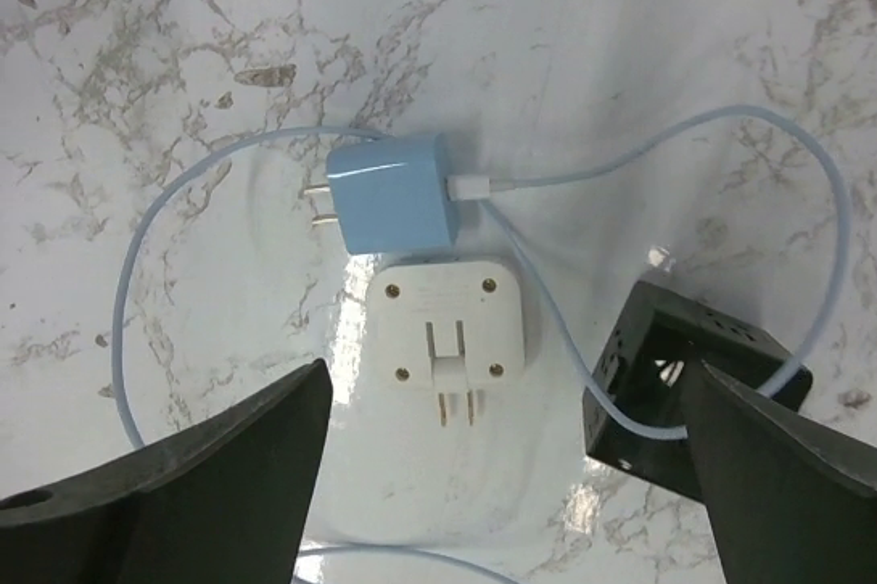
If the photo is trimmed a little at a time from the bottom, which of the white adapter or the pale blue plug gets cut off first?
the white adapter

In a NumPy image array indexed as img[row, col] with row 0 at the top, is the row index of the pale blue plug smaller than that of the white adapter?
yes

